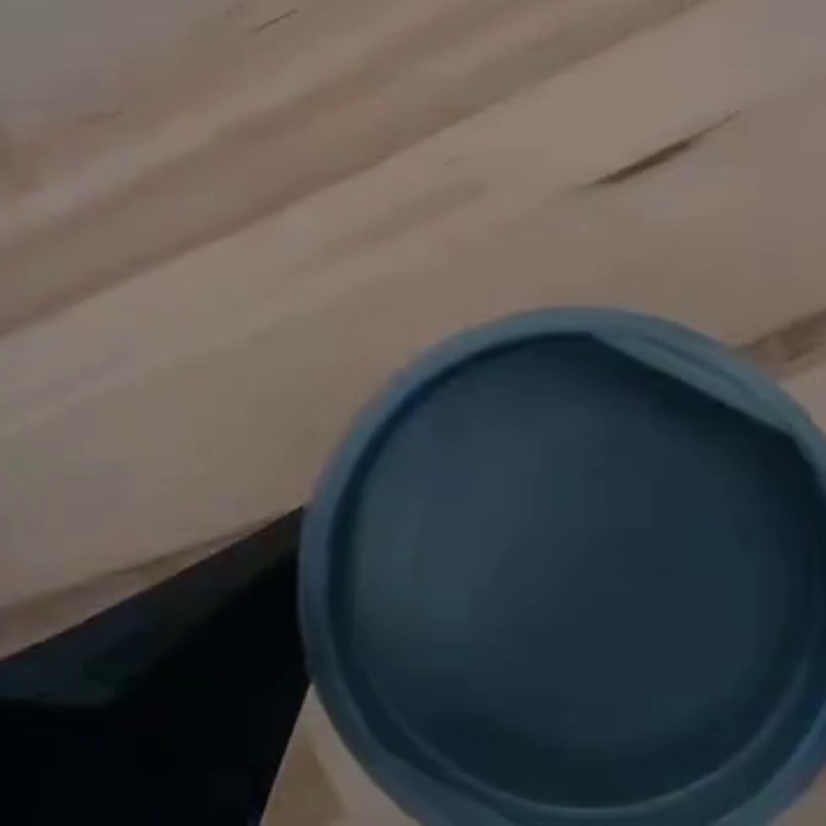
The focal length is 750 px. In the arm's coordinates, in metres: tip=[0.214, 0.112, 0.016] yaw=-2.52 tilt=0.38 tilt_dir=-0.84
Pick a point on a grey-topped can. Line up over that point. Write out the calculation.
Grey-topped can: at (586, 563)
Going straight down, the gripper lands at: (578, 549)
Offset right in the image: about 0.001 m
Offset up in the image: about 0.001 m
Image right, in the arm's axes = (cos(yaw), sin(yaw)) = (cos(-2.52), sin(-2.52)) = (-0.813, -0.582)
Image up, in the arm's axes = (-sin(yaw), cos(yaw)) = (0.582, -0.813)
Move = offset right * image right + offset up * image up = 0.001 * (-0.813, -0.582) + 0.001 * (0.582, -0.813) = (0.000, -0.001) m
New position = tip + move = (0.214, 0.112) + (0.000, -0.001) = (0.214, 0.111) m
Length of the move = sqrt(0.000^2 + (-0.001)^2) = 0.001 m
Lined up already (within 0.02 m)? 0.001 < 0.02, so yes
